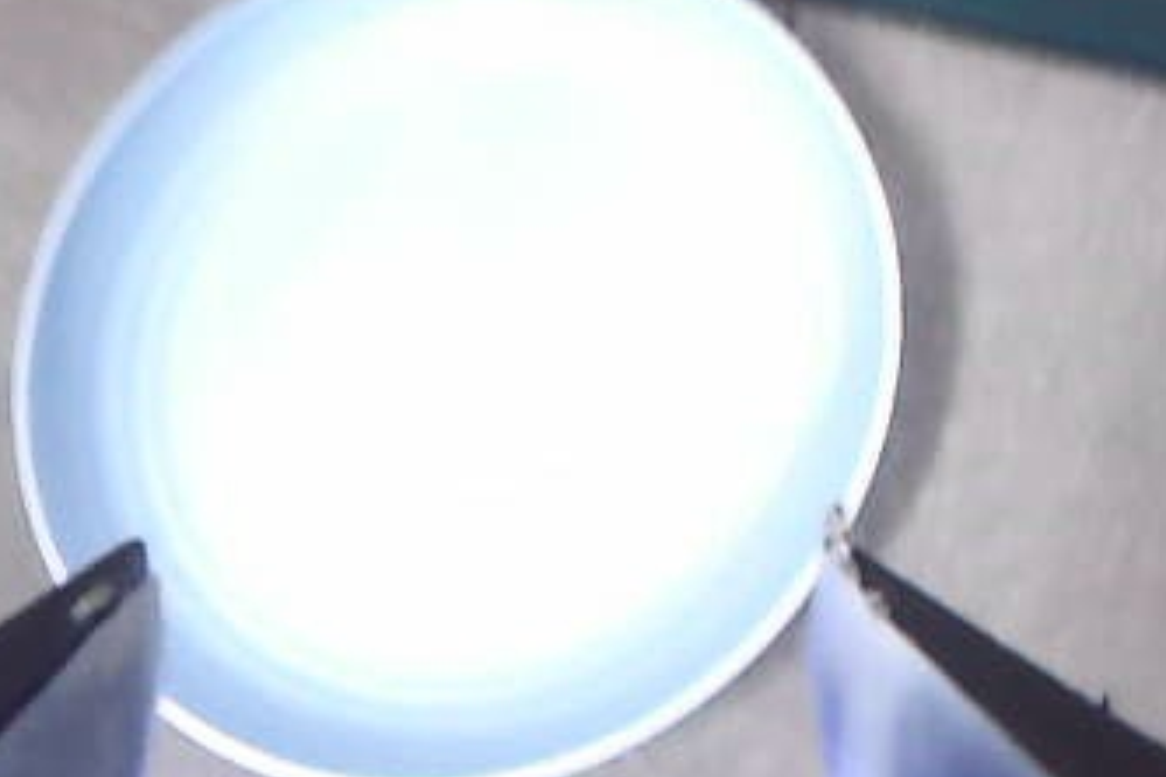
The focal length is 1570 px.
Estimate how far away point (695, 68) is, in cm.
36.7
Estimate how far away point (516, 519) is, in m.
0.348
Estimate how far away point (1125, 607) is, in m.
0.310
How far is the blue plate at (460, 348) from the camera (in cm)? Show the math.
True size ≈ 20.2 cm
Opposite edges: (198, 22), (727, 683)
Apparent size = sqrt((727 - 198)^2 + (683 - 22)^2) = 847 px
Depth = focal length * true size / apparent size = 1570 * 20.2 / 847 = 37.4 cm
